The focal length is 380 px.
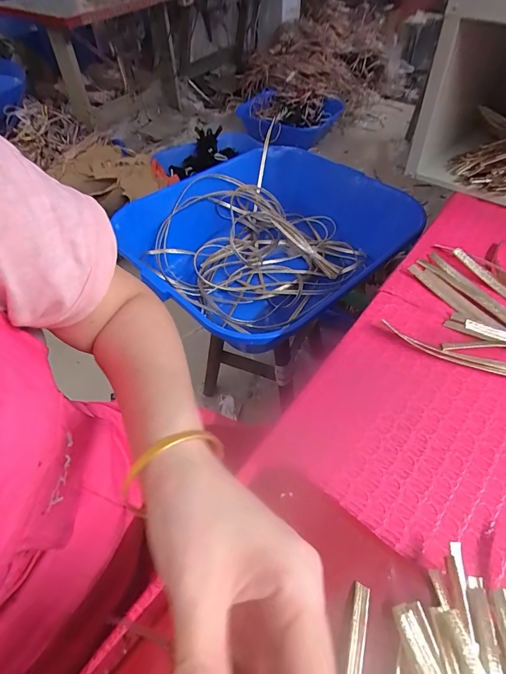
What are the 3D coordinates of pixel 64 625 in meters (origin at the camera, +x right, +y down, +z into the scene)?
(-0.156, 0.239, 0.313)

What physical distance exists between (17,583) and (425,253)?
56.1cm

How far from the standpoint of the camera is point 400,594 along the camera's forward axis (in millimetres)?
255

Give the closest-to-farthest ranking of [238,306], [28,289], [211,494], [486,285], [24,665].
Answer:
[211,494]
[28,289]
[24,665]
[486,285]
[238,306]

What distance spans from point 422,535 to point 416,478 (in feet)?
0.15

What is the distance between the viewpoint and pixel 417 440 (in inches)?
13.57

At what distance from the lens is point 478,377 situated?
1.275 feet

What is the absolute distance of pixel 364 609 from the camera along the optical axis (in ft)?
0.81

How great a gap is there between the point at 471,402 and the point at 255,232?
2.687 feet

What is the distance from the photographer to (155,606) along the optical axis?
0.27m

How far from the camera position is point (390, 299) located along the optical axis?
46.5 centimetres

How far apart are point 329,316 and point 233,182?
56.7 cm

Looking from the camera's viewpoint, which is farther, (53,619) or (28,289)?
(53,619)

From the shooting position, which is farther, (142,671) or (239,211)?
(239,211)

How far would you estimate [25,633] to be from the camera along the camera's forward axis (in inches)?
11.44

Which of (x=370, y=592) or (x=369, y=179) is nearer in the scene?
(x=370, y=592)

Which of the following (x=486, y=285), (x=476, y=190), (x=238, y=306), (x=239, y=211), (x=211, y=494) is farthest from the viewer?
(x=239, y=211)

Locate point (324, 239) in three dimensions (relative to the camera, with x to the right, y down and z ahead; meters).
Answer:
(0.193, -0.264, 1.014)

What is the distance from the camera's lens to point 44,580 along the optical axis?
307 mm

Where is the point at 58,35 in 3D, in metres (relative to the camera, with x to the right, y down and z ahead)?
(-0.998, -1.544, 1.933)

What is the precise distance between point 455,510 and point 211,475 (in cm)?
24.3

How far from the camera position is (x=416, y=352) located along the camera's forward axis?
41.1cm

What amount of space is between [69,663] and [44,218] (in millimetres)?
351
